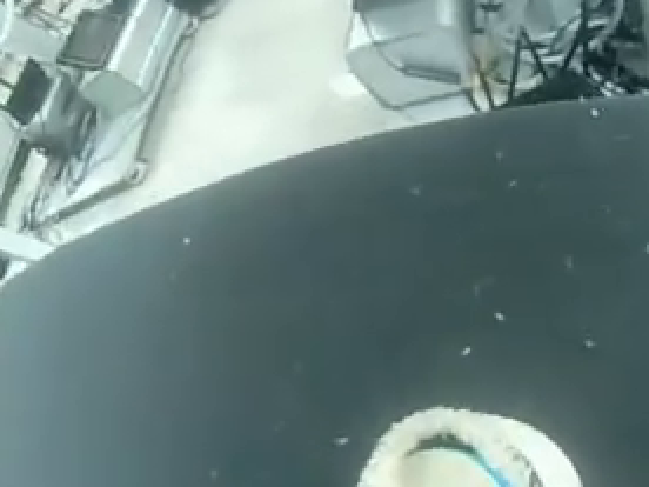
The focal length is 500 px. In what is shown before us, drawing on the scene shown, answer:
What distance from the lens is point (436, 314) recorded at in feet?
0.646

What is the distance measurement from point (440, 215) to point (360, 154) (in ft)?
0.190

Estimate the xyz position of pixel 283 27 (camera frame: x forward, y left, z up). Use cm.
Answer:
(160.1, 18.7, 73.9)

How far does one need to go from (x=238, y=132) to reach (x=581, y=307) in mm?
1416

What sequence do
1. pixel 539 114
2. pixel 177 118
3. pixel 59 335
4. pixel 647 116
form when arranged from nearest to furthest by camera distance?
1. pixel 647 116
2. pixel 539 114
3. pixel 59 335
4. pixel 177 118

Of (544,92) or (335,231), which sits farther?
(544,92)

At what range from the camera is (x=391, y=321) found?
0.206 meters

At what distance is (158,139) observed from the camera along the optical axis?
173.0cm

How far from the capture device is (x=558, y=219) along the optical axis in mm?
183

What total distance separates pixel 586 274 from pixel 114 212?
5.928ft

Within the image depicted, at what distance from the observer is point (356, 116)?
1247 mm

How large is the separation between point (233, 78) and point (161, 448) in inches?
60.44

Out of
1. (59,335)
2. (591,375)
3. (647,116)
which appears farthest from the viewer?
(59,335)

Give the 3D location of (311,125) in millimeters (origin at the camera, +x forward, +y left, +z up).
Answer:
(1323, 48, 315)

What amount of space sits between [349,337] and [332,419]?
3.6 centimetres

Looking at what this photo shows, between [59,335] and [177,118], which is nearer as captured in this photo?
[59,335]

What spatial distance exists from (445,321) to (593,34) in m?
0.907

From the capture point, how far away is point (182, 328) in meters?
0.274

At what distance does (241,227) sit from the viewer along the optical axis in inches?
10.74

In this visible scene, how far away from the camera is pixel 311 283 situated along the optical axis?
23.5 cm

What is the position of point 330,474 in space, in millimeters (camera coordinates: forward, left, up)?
(199, 1, -97)

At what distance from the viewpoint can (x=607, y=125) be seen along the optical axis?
7.33 inches

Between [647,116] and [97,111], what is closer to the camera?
[647,116]
